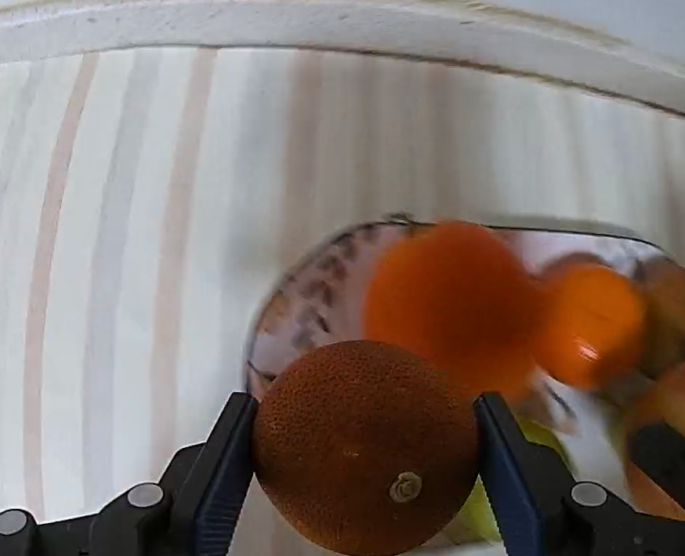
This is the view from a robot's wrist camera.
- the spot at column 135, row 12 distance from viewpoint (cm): 23.2
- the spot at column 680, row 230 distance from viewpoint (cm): 28.3
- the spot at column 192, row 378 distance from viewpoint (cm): 23.1
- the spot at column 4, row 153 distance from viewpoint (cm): 24.1
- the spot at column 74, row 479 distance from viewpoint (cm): 21.3
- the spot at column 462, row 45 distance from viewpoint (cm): 26.8
